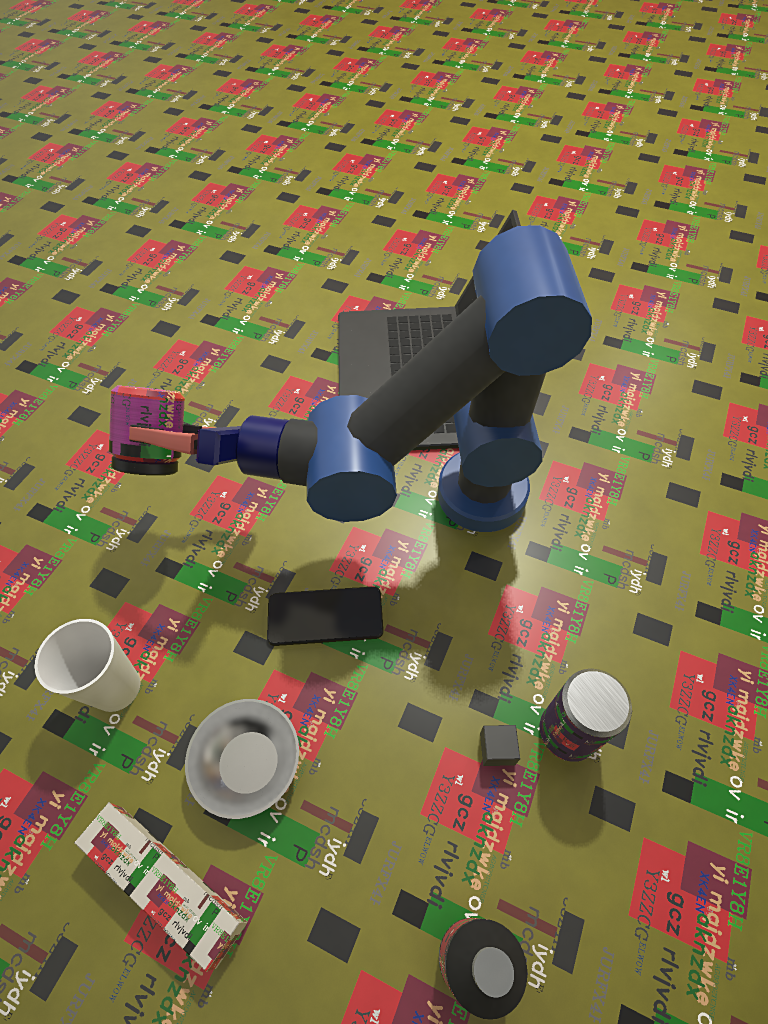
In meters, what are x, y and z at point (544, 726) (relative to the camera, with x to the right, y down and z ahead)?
(0.175, 0.233, 0.671)

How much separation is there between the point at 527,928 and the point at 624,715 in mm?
229

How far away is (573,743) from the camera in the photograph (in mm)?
620

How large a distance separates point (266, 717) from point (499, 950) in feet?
1.084

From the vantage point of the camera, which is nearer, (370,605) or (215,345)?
(370,605)

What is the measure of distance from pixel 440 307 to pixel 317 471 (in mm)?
572

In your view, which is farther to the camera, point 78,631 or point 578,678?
point 78,631

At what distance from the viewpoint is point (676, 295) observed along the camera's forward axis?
3.608 ft

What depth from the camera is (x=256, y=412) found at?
965 mm

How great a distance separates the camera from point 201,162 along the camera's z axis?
137.0 centimetres

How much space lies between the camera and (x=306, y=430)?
25.84 inches

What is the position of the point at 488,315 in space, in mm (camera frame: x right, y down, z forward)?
(96, -181, 569)

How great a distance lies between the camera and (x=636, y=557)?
2.674 feet

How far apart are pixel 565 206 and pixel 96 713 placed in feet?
4.042

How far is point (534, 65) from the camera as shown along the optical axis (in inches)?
63.09

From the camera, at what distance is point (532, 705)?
0.712 metres

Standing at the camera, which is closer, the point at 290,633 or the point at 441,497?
the point at 290,633
